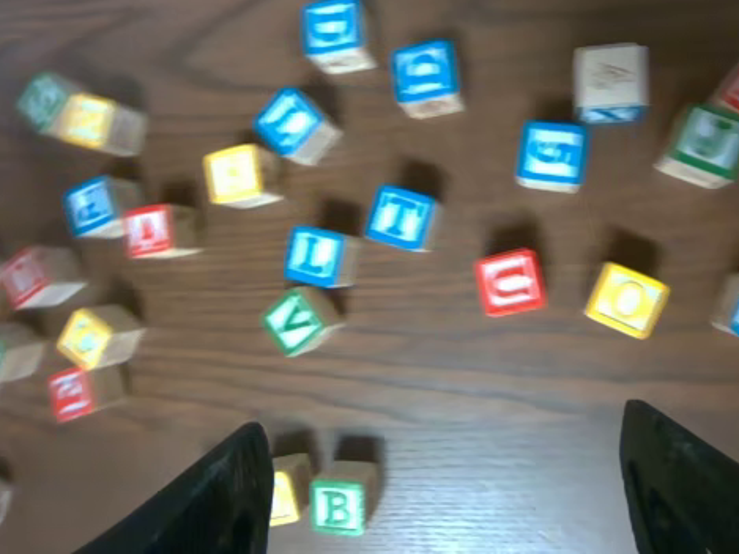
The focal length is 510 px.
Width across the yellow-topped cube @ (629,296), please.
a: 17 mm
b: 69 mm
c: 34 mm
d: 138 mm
c: 34 mm

